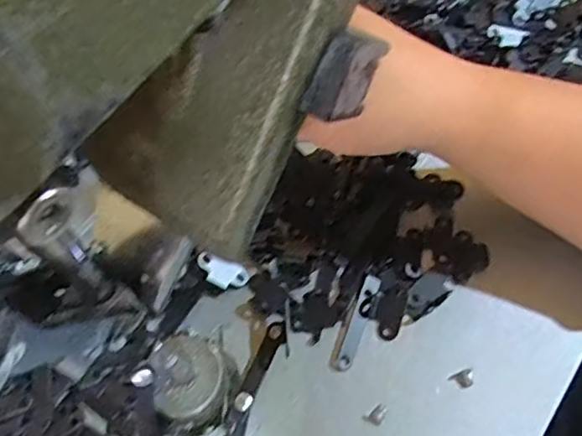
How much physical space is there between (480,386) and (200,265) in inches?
6.00

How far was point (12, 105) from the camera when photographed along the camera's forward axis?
7.7cm

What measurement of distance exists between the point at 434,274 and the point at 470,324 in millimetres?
31

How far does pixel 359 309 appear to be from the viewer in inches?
12.21

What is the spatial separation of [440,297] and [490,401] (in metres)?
0.06

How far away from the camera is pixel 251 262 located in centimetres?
32.3

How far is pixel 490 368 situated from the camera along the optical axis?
0.29 metres

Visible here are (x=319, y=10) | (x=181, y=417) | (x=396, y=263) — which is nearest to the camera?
(x=319, y=10)

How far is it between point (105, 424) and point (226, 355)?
66 millimetres

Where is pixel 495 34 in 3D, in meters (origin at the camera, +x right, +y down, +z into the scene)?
(0.131, -0.118, 0.385)

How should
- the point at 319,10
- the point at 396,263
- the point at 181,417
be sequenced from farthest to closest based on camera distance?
1. the point at 396,263
2. the point at 181,417
3. the point at 319,10

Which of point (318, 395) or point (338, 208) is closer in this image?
point (318, 395)

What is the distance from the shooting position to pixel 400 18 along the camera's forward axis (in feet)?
1.28

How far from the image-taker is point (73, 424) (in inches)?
11.42

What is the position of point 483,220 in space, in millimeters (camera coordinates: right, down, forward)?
(107, 2, 333)

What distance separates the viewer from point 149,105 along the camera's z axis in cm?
15.5

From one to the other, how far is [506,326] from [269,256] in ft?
0.42

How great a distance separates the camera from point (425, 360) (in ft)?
0.98

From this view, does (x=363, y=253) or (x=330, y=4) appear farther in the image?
(x=363, y=253)

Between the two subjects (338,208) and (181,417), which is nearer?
(181,417)

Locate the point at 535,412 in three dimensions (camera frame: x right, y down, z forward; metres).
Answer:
(0.116, 0.092, 0.284)

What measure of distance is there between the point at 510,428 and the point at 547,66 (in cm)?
22.0

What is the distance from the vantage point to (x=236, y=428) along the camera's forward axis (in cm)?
28.7
